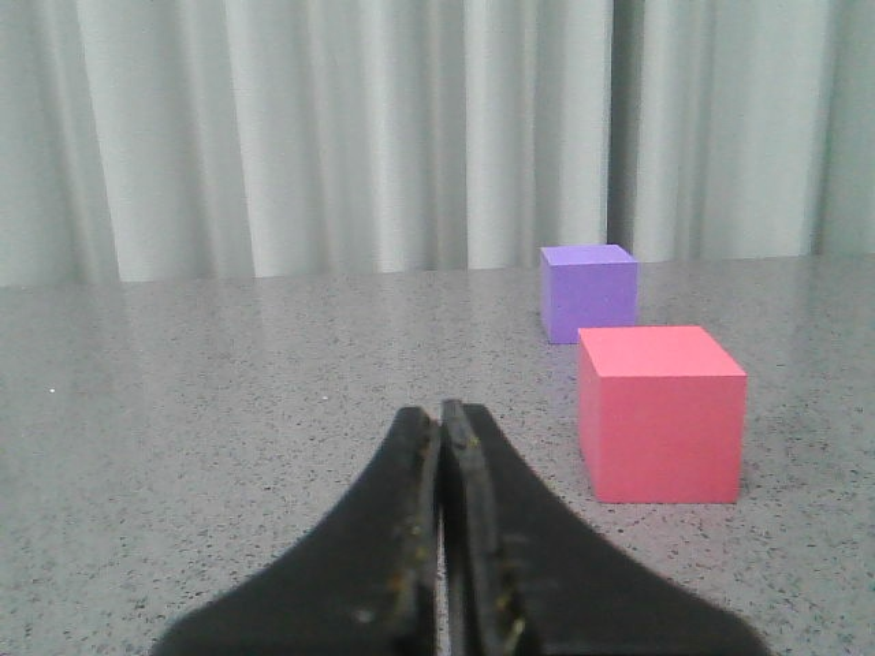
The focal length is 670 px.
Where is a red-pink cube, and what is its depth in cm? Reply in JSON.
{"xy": [663, 390], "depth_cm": 27.8}
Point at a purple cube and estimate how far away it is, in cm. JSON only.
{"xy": [588, 280], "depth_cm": 47.3}
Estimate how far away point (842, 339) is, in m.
0.472
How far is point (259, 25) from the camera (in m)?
0.654
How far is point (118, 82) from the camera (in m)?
0.667
